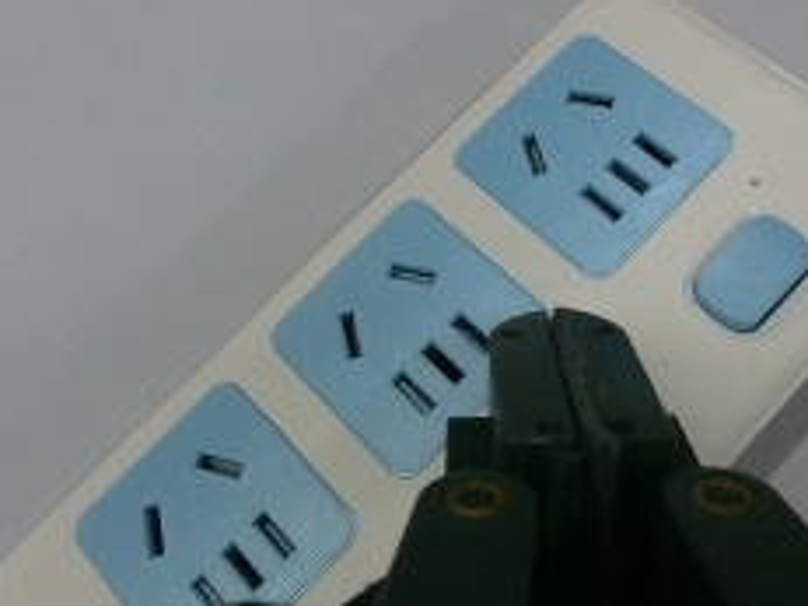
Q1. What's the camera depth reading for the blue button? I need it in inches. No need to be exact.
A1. Approx. 5 in

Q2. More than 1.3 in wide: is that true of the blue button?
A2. Nope

